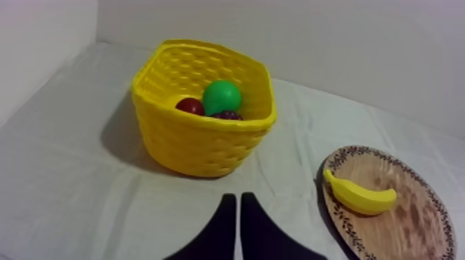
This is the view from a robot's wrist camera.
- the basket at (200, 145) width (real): 18 cm.
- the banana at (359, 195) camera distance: 35 cm.
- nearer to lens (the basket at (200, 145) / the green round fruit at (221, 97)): The basket.
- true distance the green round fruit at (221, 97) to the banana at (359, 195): 26 cm.
